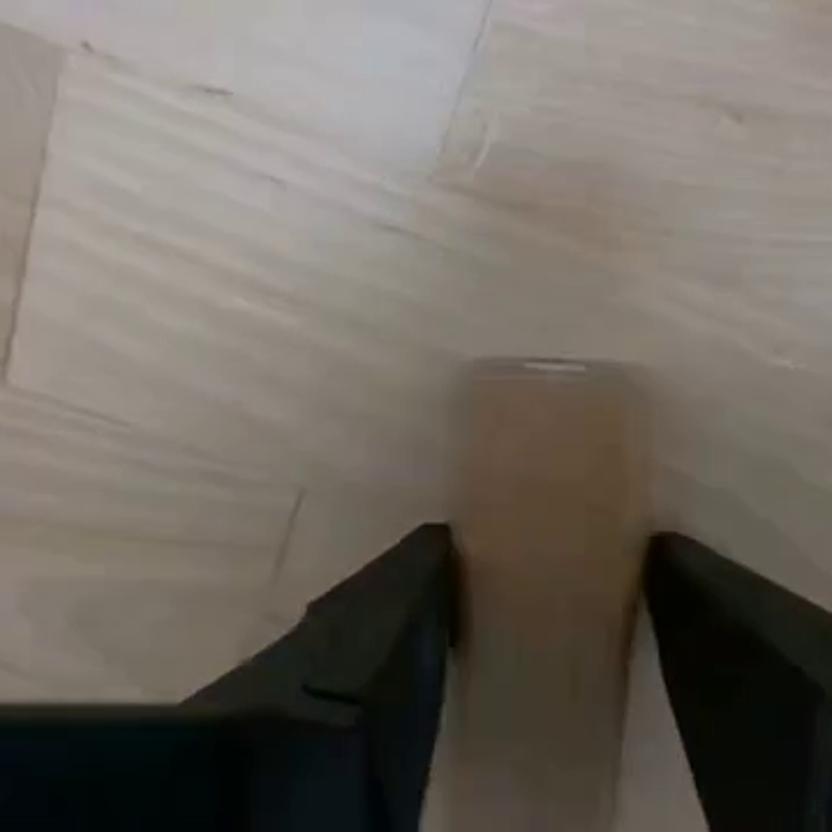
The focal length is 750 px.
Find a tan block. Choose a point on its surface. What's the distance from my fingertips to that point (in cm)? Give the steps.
Where the fingertips would meet: pixel (548, 547), depth: about 10.9 cm
Tan block: pixel (544, 521), depth: about 9.4 cm
Forward = object depth - fingertip depth = 9.4 - 10.9 = -1.5 cm
Right of the fingertips: about -0.2 cm
Down from the fingertips: about -0.6 cm
Straight-line distance = sqrt(forward^2 + right^2 + down^2) = sqrt((-1.5)^2 + (-0.2)^2 + (-0.6)^2) = 1.6 cm
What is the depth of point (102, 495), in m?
0.109
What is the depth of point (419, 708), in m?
0.077
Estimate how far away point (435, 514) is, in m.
0.106
